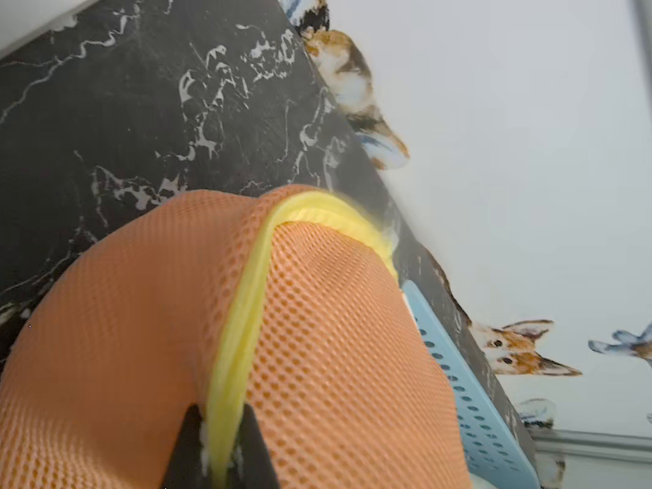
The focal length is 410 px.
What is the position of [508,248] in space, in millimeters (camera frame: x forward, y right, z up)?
(630, 230, 1)

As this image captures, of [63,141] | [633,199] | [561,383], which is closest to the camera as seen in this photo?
[63,141]

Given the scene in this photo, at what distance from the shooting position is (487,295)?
2.323 ft

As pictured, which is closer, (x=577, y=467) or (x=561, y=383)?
(x=561, y=383)

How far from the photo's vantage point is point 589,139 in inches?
19.69

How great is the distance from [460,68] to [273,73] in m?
0.21

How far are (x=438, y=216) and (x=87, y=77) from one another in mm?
501

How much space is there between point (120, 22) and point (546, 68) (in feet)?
1.33

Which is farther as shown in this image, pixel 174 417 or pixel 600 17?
pixel 600 17

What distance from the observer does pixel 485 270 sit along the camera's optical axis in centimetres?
66.9

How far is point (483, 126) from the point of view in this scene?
1.649ft

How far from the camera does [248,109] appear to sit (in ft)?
1.02

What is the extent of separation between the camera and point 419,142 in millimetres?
527

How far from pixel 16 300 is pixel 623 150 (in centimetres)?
56.5

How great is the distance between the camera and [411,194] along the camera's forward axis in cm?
58.7

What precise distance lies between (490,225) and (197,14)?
18.27 inches

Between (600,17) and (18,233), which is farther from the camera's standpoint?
(600,17)

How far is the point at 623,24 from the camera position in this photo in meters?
0.41

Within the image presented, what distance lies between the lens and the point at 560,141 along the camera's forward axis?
506 mm

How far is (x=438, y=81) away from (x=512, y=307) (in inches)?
15.05

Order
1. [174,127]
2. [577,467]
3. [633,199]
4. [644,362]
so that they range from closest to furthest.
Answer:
[174,127], [633,199], [644,362], [577,467]

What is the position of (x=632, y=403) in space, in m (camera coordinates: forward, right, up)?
(0.830, 0.463, -0.227)

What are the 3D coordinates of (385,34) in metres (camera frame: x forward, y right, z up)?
(0.434, 0.059, 0.205)
